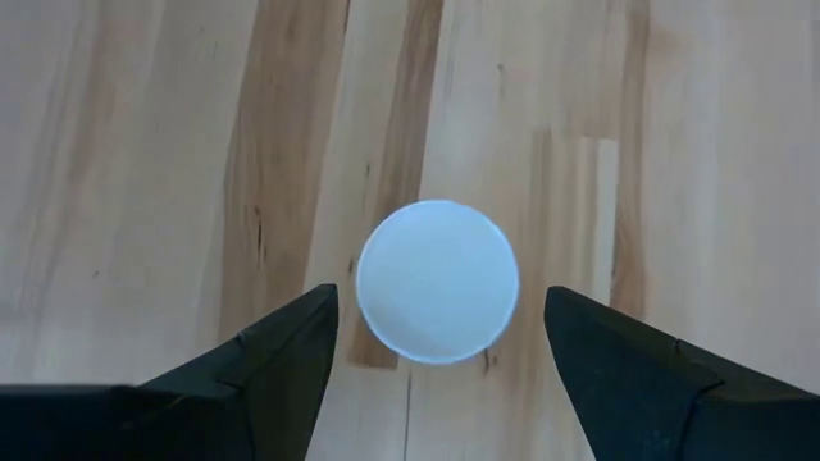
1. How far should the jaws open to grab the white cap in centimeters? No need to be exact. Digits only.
4
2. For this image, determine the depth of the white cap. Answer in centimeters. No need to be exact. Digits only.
11
